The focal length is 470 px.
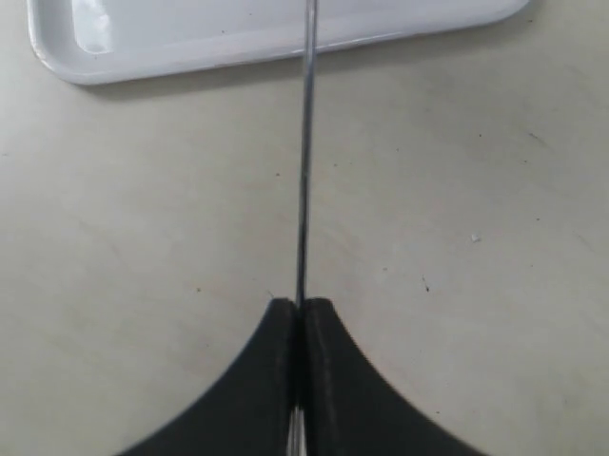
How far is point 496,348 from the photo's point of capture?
224 mm

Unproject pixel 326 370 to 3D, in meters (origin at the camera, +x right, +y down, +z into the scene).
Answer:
(0.004, 0.029, 0.083)

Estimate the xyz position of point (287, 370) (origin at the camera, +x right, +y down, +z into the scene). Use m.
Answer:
(-0.003, 0.029, 0.085)

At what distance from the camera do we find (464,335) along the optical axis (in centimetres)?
22.5

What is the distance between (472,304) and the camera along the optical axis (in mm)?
227

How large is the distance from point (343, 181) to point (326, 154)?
1.7 cm

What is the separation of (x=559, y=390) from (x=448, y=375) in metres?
0.051

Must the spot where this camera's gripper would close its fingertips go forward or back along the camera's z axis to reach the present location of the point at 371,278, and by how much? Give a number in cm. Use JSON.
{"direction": "forward", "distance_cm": 11.0}

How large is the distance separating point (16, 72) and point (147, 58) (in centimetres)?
7.1

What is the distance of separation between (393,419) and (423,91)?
202 millimetres

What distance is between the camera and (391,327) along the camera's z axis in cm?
22.7

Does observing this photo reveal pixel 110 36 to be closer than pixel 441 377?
No

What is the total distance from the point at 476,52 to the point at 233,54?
0.410 feet

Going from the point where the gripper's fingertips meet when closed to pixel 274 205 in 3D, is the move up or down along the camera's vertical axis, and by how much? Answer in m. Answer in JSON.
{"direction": "up", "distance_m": 0.033}

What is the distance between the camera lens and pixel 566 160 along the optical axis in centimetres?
23.6

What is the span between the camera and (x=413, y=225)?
23.3 centimetres

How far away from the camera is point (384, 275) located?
0.230 m

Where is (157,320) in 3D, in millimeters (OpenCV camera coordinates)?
(-71, 55, 230)

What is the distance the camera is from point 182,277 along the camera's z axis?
233 mm

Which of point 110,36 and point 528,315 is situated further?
point 110,36

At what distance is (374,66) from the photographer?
24.5cm

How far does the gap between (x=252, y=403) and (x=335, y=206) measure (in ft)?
0.551

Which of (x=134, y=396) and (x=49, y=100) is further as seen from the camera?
(x=49, y=100)

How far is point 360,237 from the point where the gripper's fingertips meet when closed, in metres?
0.118

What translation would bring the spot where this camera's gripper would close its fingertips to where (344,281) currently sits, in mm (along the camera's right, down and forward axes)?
(21, 4, 110)
